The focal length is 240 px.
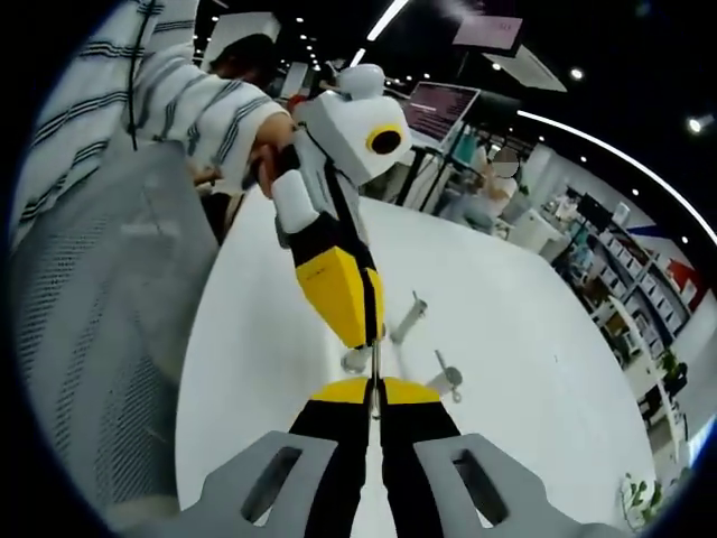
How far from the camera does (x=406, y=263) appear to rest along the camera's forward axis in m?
0.401

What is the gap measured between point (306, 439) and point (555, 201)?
18.267 ft

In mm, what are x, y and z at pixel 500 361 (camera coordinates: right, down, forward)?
(190, 128, 294)

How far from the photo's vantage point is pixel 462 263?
0.484m

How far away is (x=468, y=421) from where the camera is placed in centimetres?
20.5

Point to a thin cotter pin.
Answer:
(375, 361)

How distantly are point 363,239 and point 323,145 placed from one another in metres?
0.073

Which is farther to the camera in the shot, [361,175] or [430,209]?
[430,209]

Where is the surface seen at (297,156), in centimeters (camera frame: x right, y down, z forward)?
(-4.2, -6.8, 12.0)

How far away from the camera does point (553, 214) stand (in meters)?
3.304

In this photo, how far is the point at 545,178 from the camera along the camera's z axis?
4116 millimetres

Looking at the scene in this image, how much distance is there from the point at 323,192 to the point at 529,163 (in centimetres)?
628.7

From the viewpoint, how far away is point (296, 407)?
0.554ft

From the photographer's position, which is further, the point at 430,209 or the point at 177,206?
the point at 430,209

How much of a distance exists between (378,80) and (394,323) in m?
0.254

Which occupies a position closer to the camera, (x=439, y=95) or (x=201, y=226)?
(x=201, y=226)

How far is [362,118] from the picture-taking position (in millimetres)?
131

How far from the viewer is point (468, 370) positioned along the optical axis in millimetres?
263
